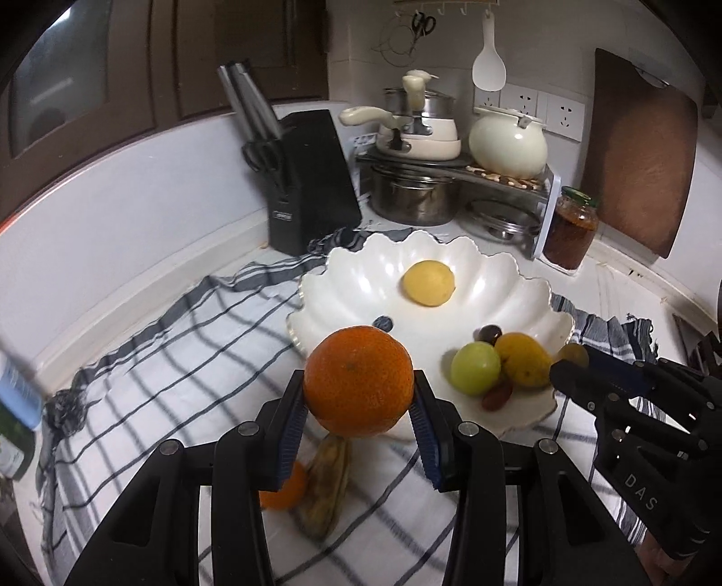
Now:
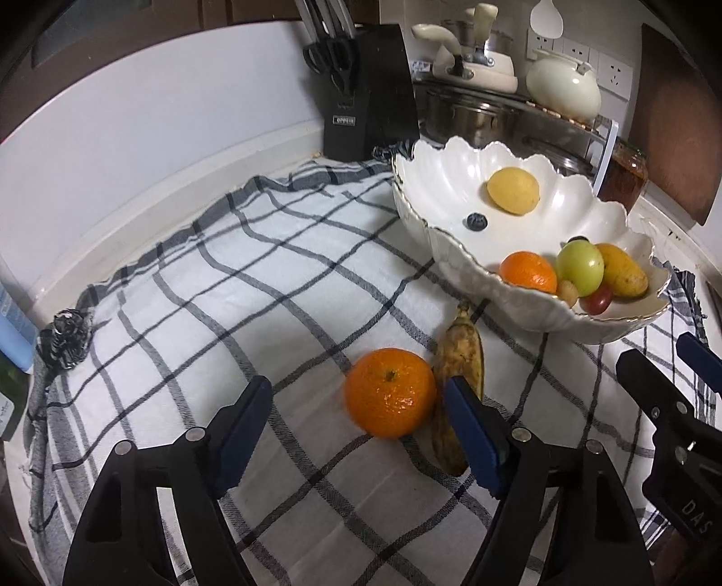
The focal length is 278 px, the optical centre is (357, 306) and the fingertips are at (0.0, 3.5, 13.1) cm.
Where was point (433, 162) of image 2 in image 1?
[348, 268]
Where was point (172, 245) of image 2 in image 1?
[143, 340]
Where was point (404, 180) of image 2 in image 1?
[306, 301]
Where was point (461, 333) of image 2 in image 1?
[331, 443]
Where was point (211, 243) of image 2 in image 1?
[171, 345]
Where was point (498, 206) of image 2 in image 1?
[414, 300]
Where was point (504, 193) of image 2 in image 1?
[417, 289]
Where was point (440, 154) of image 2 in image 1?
[356, 258]
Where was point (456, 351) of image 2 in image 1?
[324, 456]
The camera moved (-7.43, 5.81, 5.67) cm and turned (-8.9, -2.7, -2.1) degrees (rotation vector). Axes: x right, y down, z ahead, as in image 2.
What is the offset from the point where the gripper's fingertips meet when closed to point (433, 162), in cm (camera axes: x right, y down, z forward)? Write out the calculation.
Match in image 1: (348, 268)
Lens distortion: too large to triangulate
Depth ~ 26.1 cm
Right of the camera ~ 8.1 cm
Down from the camera ~ -15.3 cm
From the fingertips = (right, down, depth) - fingertips = (8.1, -15.3, 26.1) - (0.0, 3.5, 13.1) = (8.1, -18.8, 13.0) cm
Between the fingers? no
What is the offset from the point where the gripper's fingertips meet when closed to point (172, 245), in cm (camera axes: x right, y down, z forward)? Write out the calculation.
Match in image 1: (143, 340)
Lens distortion: too large to triangulate
Depth ~ 25.7 cm
Right of the camera ~ -20.8 cm
Down from the camera ~ -6.8 cm
From the fingertips = (right, down, depth) - fingertips = (-20.8, -6.8, 25.7) - (0.0, 3.5, 13.1) = (-20.8, -10.3, 12.6) cm
Between the fingers? no
